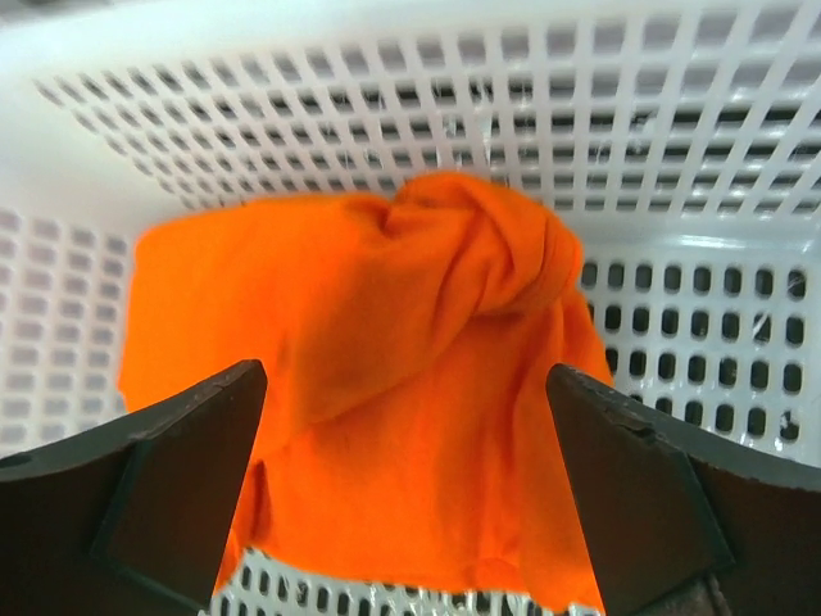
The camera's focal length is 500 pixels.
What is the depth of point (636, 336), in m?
0.180
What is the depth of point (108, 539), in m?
0.074
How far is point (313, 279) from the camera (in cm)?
15.3
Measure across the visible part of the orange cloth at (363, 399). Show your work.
Physical span ≈ 13.7 cm
Endpoints: (357, 578), (372, 195)
Apparent span = √((372 − 357)² + (578 − 195)²) = 383 px
